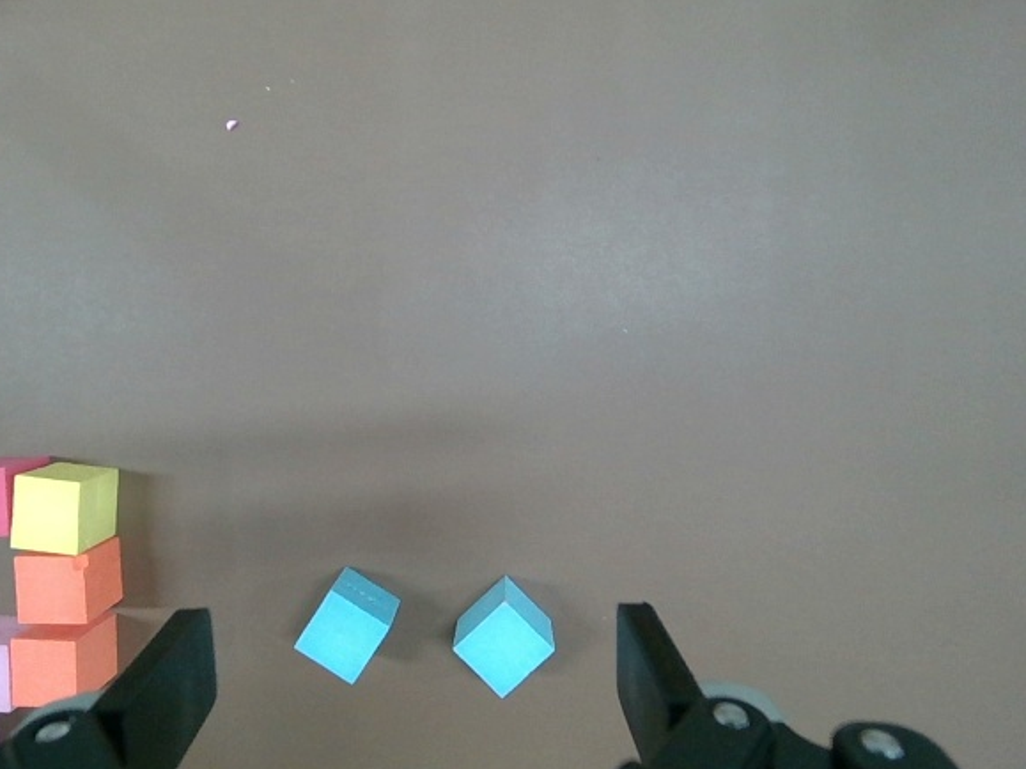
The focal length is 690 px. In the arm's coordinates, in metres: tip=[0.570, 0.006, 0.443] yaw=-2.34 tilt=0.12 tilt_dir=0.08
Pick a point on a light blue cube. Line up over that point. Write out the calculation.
Light blue cube: pixel (355, 617)
Spot straight below the gripper: (490, 412)
Error right in the image ≈ -0.111 m
Error up in the image ≈ -0.164 m
Image right, in the arm's axes = (cos(yaw), sin(yaw)) = (cos(-2.34), sin(-2.34)) = (-0.696, -0.718)
Image up, in the arm's axes = (-sin(yaw), cos(yaw)) = (0.718, -0.696)
Move = error right × image right + error up × image up = -0.111 × (-0.696, -0.718) + (-0.164) × (0.718, -0.696) = (-0.040, 0.194) m
Goal = tip + move = (0.570, 0.006) + (-0.040, 0.194) = (0.530, 0.200) m
Distance to move = √((-0.040)² + 0.194²) = 0.198 m
Lined up before the move (within 0.02 m)? 0.198 ≥ 0.02, so no
